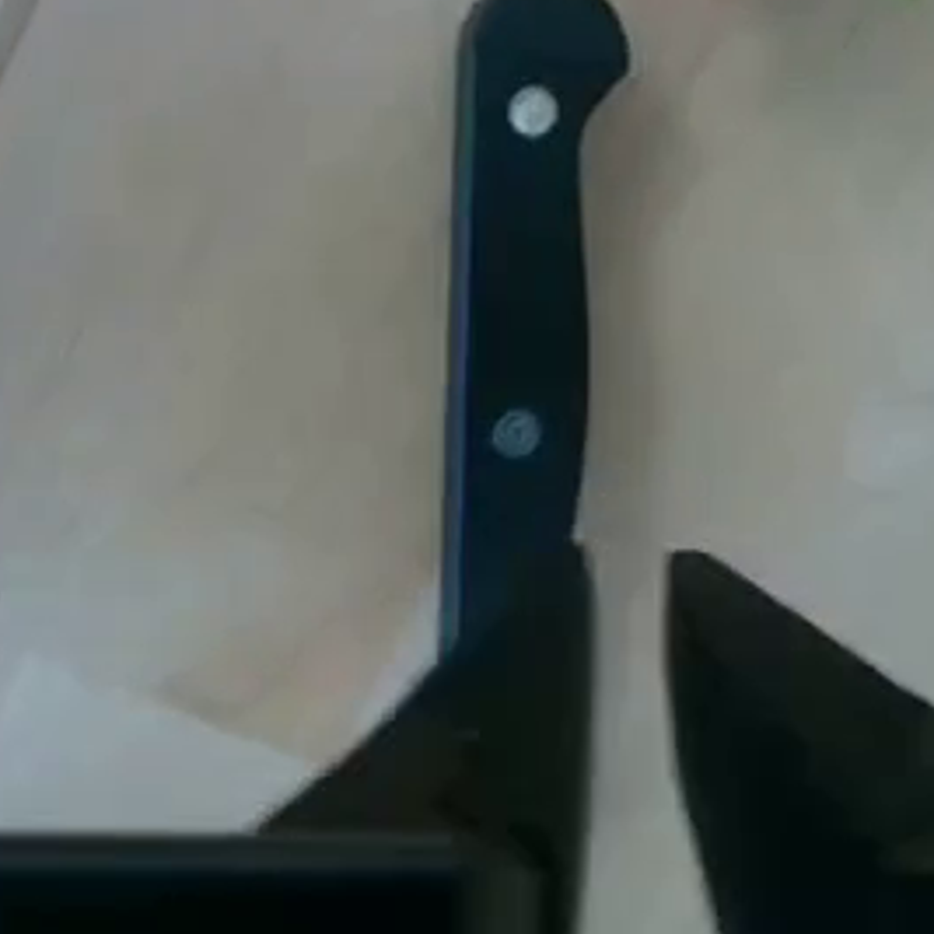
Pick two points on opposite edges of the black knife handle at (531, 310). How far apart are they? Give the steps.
Real size ≈ 1.7 cm
Opposite edges: (453, 307), (586, 313)
Size in pixels = √((586 - 453)² + (313 - 307)²) = 133 px
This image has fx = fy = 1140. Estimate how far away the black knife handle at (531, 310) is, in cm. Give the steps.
Distance from the camera = focal length · real size / size in pixels = 1140 · 1.7 / 133 = 14.6 cm
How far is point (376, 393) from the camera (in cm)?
15.3
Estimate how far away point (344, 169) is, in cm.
14.6
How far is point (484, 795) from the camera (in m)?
0.060
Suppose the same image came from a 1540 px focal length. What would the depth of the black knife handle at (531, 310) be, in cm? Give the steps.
Distance from the camera = focal length · real size / size in pixels = 1540 · 1.7 / 133 = 19.7 cm
